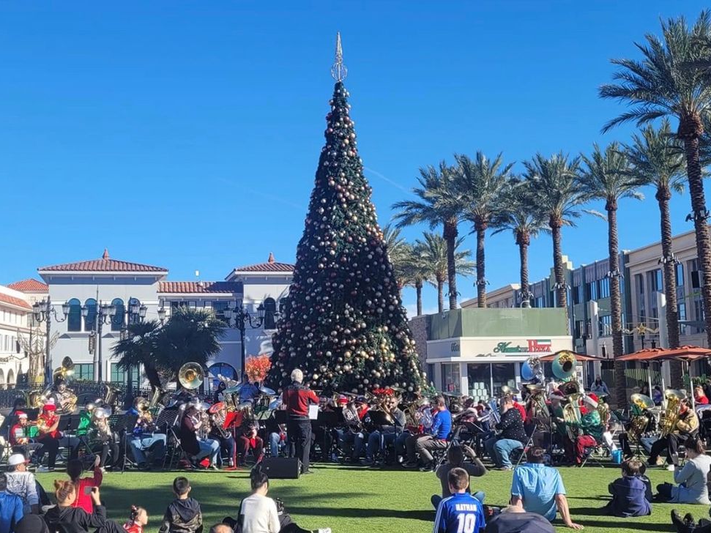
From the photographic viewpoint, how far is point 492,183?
44.4 metres

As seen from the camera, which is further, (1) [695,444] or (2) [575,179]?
(2) [575,179]

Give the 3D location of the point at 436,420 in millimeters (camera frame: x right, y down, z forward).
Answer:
(1592, 3019, 16377)

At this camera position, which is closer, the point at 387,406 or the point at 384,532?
the point at 384,532

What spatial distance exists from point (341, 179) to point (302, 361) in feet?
18.7

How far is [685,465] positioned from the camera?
1151 cm

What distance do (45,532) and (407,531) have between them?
4283 mm

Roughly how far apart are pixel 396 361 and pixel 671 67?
49.0 ft

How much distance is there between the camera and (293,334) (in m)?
24.5

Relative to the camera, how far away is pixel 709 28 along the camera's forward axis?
2980cm

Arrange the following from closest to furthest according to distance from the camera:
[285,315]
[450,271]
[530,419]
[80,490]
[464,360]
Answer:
[80,490], [530,419], [285,315], [464,360], [450,271]

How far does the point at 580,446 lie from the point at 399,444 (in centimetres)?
361

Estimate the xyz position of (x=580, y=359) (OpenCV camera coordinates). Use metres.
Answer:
(7.55, 3.13, 28.07)

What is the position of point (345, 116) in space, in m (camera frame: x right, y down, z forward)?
(-0.30, -4.72, 26.33)

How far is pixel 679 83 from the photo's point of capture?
29.4 meters

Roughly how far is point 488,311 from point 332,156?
16.1m

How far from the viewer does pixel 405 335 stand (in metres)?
24.8

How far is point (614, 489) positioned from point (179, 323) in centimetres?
3155

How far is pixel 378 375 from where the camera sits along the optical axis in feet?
77.4

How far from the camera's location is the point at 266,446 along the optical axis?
701 inches

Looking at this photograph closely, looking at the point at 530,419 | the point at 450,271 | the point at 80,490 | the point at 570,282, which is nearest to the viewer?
the point at 80,490

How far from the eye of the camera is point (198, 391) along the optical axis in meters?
31.7

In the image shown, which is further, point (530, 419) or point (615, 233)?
point (615, 233)
